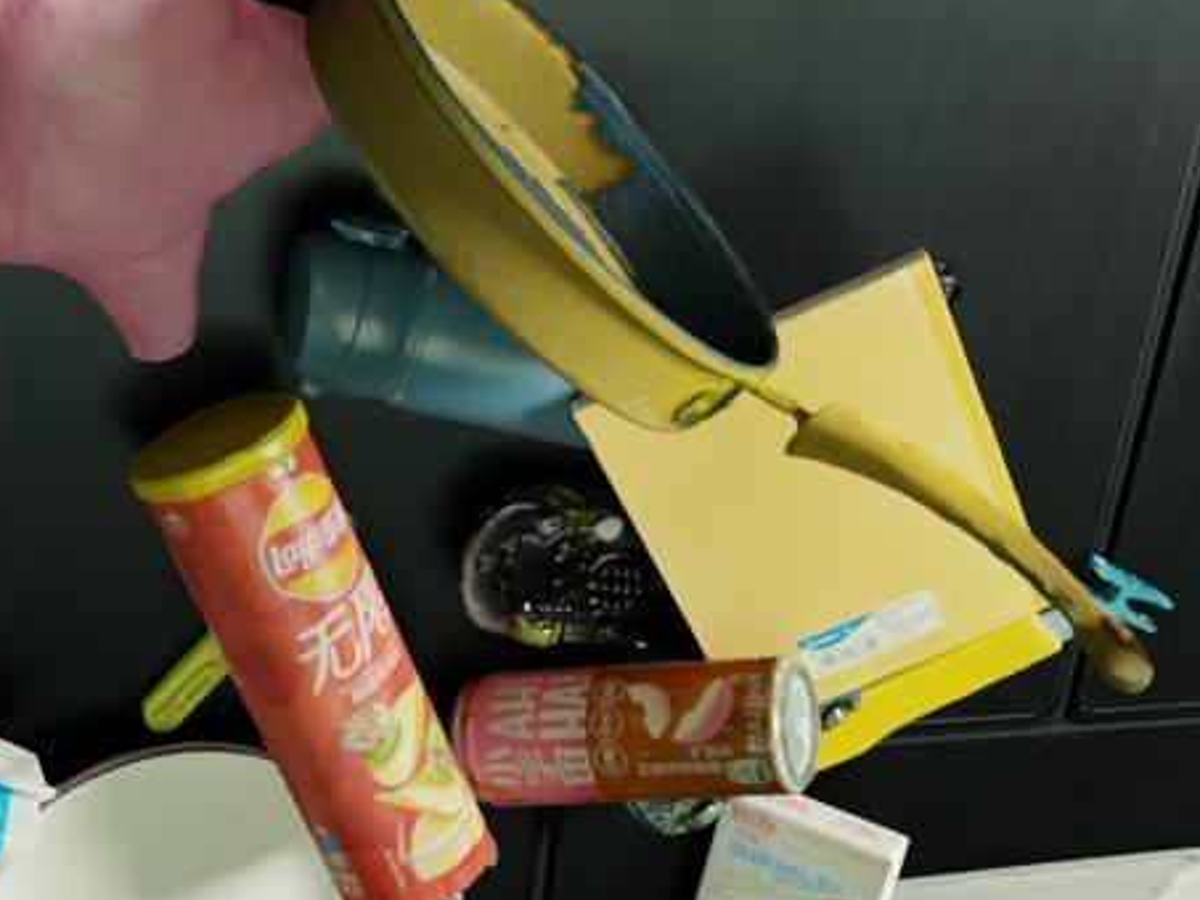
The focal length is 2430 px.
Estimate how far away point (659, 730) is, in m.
0.99
